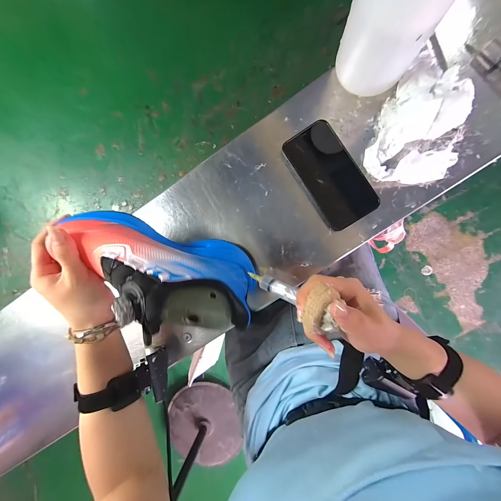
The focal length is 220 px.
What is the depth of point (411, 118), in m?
0.257
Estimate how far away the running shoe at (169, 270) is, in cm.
26.0
